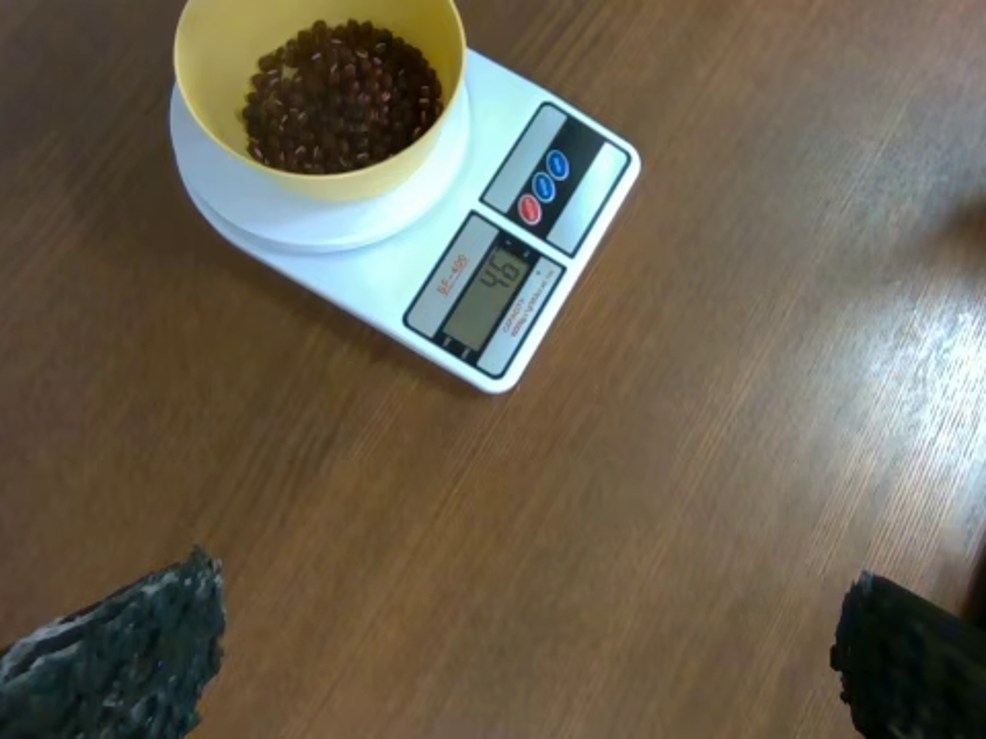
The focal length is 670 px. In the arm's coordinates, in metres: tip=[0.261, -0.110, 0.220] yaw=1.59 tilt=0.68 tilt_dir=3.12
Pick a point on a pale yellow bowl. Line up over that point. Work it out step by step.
Pale yellow bowl: pixel (321, 93)
Where the gripper would land: (521, 549)
Gap right in the image ~ -0.098 m
Gap up in the image ~ 0.208 m
Image right, in the arm's axes = (cos(yaw), sin(yaw)) = (cos(1.59), sin(1.59)) = (-0.019, 1.000)
Image up, in the arm's axes = (-sin(yaw), cos(yaw)) = (-1.000, -0.019)
Move = gap right * image right + gap up * image up = -0.098 * (-0.019, 1.000) + 0.208 * (-1.000, -0.019) = (-0.206, -0.102) m
New position = tip + move = (0.261, -0.110) + (-0.206, -0.102) = (0.055, -0.212) m
Length of the move = sqrt((-0.206)**2 + (-0.102)**2) = 0.230 m
Lined up before the move (within 0.02 m)? 0.230 >= 0.02, so no
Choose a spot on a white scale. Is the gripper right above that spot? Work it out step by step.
White scale: pixel (498, 288)
Where the gripper would land: (521, 549)
Gap right in the image ~ -0.014 m
Gap up in the image ~ 0.124 m
Image right, in the arm's axes = (cos(yaw), sin(yaw)) = (cos(1.59), sin(1.59)) = (-0.019, 1.000)
Image up, in the arm's axes = (-sin(yaw), cos(yaw)) = (-1.000, -0.019)
Move = gap right * image right + gap up * image up = -0.014 * (-0.019, 1.000) + 0.124 * (-1.000, -0.019) = (-0.124, -0.016) m
New position = tip + move = (0.261, -0.110) + (-0.124, -0.016) = (0.137, -0.126) m
Length of the move = sqrt((-0.124)**2 + (-0.016)**2) = 0.125 m
Lined up (within 0.02 m)? 0.125 >= 0.02, so no
